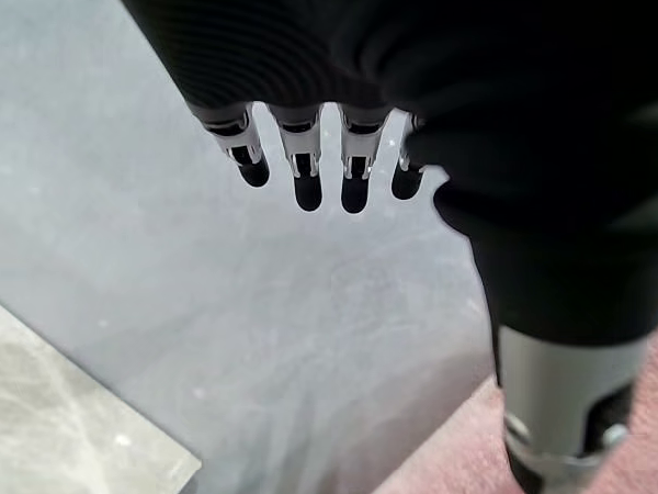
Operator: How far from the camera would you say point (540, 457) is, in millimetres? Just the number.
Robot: 78
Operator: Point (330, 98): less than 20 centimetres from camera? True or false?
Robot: True
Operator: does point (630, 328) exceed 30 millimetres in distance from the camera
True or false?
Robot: True
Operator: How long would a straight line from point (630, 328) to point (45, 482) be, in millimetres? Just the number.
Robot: 205
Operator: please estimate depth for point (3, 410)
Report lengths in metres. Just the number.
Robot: 0.165
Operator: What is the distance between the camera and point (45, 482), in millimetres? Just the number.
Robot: 139
